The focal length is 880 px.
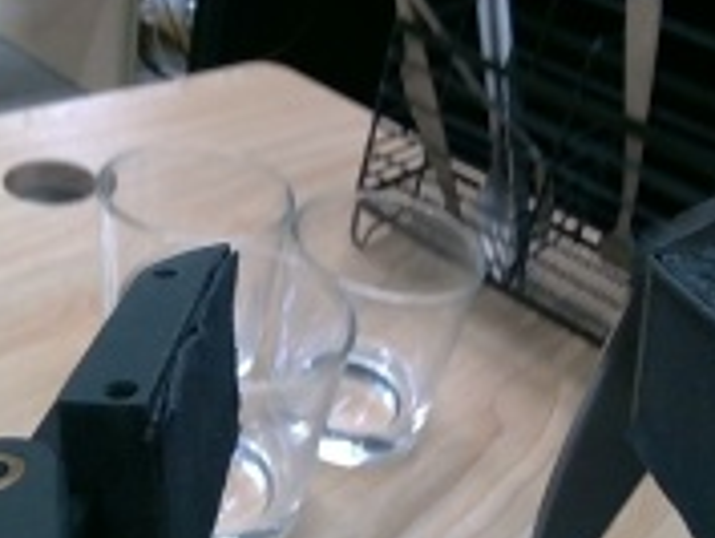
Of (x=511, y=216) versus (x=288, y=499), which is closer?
(x=288, y=499)

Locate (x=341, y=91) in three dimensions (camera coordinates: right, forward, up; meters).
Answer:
(-0.030, 1.663, 0.337)

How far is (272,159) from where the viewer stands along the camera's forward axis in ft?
1.80

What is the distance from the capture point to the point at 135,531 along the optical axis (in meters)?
0.08

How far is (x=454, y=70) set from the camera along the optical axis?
16.11 inches

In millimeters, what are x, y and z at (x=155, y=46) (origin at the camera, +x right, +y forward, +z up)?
(-493, 2147, 544)

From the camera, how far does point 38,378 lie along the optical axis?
0.35 meters

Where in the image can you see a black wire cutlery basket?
[696,123]

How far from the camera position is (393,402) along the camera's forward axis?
329 millimetres

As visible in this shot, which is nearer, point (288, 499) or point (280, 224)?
point (288, 499)

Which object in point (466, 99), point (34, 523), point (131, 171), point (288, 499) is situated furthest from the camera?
point (466, 99)

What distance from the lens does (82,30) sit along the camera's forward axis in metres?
2.08

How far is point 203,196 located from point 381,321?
0.332 ft

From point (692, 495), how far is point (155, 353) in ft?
0.19

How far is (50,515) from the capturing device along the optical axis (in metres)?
0.06

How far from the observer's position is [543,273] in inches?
19.16

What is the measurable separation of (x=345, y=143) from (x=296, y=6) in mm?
1111

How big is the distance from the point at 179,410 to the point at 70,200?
1.350 ft
